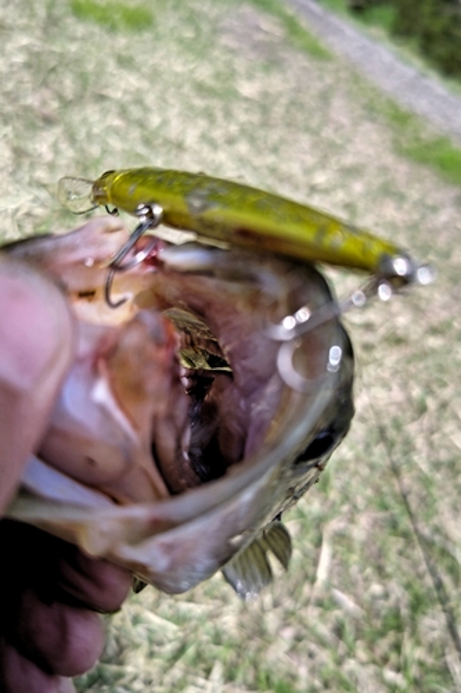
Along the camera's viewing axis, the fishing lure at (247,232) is 22.5 centimetres out.
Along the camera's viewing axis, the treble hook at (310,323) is 23.4 centimetres out.
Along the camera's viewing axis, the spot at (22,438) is 21.4 centimetres out.
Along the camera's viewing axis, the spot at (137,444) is 25.5 centimetres out.
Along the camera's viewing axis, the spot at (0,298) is 21.2 centimetres out.
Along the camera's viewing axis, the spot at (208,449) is 28.7 centimetres out.
